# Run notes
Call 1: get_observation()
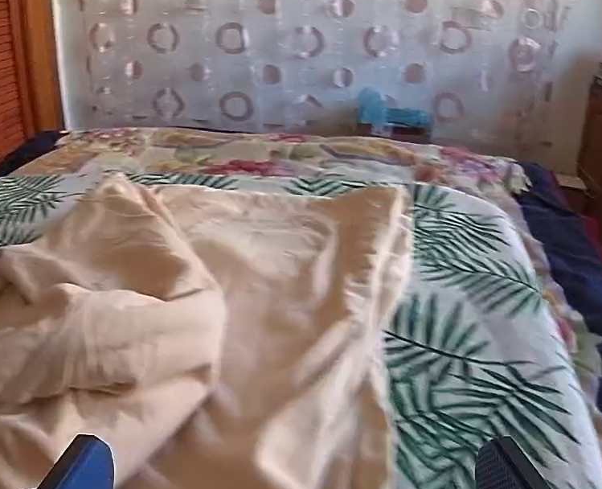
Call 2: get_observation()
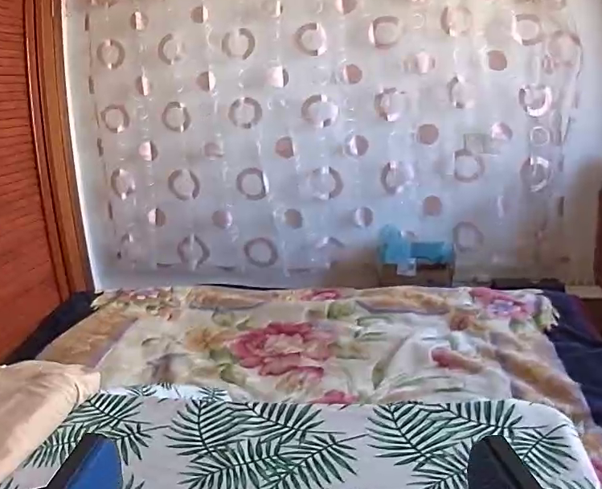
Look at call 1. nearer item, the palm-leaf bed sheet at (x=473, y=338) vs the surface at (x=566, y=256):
the palm-leaf bed sheet at (x=473, y=338)
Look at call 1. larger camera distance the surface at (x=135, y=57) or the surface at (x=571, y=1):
the surface at (x=135, y=57)
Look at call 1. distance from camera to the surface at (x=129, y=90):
2.30m
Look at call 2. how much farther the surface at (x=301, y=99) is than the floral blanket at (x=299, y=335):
0.82m
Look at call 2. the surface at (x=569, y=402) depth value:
0.92m
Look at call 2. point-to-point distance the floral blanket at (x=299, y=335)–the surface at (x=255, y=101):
1.23m
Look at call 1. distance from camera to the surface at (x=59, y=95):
2.31m
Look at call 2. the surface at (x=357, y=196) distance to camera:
2.22m
